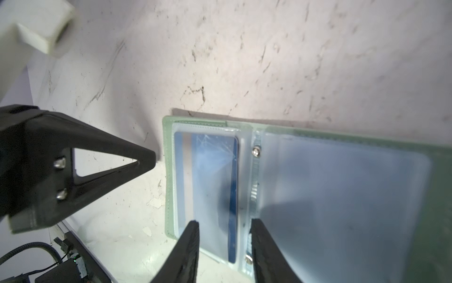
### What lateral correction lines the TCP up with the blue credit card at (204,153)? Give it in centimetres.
1.5 cm left.

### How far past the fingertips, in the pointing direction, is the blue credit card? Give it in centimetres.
About 4.2 cm.

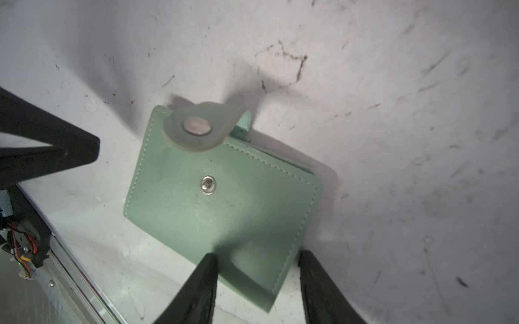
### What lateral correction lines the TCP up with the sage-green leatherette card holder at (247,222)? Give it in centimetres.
0.5 cm left.

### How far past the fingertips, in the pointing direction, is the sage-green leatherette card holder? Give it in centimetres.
About 0.6 cm.

